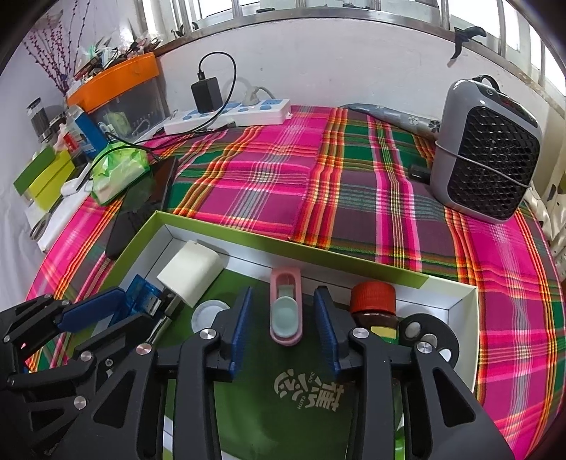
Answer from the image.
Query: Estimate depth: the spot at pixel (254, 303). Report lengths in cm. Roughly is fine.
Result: approx. 14 cm
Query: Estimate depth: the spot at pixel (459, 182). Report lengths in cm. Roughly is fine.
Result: approx. 14 cm
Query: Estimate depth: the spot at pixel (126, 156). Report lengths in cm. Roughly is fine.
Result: approx. 23 cm
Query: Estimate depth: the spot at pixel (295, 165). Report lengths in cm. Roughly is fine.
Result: approx. 22 cm
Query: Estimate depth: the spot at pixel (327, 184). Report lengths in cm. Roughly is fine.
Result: approx. 21 cm
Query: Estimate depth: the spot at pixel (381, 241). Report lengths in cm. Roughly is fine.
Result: approx. 16 cm
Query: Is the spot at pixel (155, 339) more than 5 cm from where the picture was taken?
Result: yes
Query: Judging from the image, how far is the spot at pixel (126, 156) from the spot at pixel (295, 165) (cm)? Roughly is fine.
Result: approx. 23 cm
